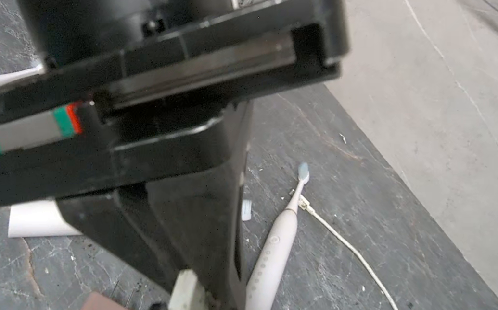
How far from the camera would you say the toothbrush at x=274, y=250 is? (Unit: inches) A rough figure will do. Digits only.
12
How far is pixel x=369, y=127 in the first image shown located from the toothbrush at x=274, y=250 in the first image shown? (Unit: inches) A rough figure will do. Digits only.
14
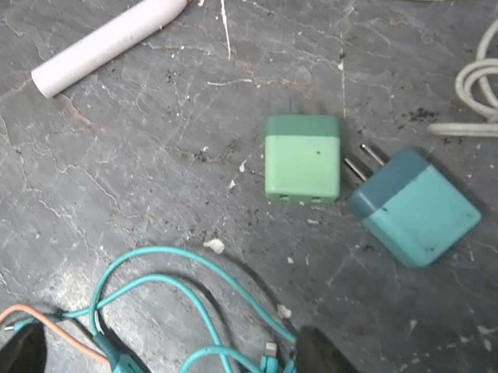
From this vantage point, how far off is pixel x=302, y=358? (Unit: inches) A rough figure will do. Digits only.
4
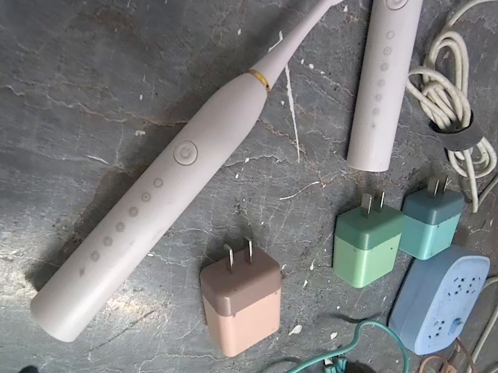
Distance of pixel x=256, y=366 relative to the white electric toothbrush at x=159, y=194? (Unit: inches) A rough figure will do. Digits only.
7
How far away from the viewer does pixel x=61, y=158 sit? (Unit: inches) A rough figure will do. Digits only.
5
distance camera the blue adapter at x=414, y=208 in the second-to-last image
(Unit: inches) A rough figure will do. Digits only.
8
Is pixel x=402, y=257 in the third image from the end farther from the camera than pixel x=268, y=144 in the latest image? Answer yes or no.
Yes.
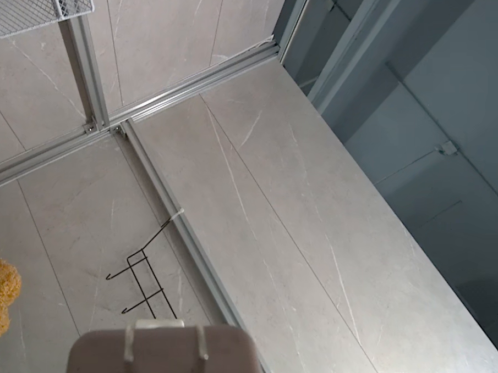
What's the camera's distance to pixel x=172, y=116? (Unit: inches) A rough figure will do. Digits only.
36
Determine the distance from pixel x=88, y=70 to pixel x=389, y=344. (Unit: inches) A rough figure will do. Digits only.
31
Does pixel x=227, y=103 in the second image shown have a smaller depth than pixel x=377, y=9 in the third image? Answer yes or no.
No.
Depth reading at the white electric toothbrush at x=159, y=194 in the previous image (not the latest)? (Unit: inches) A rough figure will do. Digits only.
5
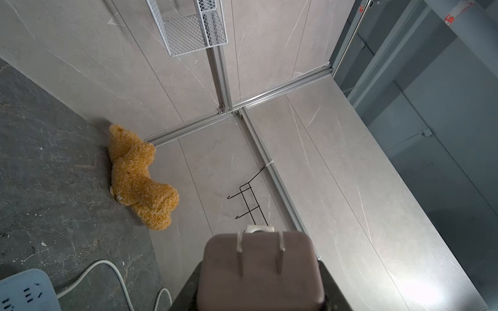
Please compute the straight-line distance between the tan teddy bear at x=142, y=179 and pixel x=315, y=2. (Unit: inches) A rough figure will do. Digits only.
28
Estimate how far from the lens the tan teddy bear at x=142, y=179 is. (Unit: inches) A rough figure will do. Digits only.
23
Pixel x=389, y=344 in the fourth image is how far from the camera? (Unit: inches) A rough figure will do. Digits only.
33
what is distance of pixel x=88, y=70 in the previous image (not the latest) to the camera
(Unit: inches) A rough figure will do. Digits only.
26
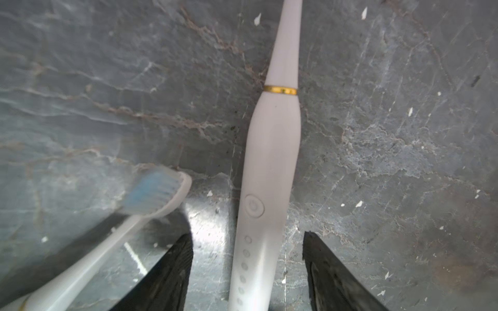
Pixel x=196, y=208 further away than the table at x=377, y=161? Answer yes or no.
No.
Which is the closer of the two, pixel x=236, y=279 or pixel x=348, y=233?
pixel x=236, y=279
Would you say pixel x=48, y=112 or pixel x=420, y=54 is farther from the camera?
pixel x=420, y=54
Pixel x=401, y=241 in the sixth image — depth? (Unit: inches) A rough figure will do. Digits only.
6
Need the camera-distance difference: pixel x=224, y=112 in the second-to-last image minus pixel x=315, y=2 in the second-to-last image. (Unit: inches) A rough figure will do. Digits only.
10
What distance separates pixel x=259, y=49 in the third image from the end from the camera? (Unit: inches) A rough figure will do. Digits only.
41
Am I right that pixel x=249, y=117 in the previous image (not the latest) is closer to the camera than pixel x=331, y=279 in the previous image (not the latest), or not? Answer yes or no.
No.
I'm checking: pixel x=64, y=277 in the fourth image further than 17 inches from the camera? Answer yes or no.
Yes.
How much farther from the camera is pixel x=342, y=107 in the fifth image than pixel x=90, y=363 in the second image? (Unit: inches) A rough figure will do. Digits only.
28
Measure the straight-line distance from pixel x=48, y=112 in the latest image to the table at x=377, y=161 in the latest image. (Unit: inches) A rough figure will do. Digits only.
7
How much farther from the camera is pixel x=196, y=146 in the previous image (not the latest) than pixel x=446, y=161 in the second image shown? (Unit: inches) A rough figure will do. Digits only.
26
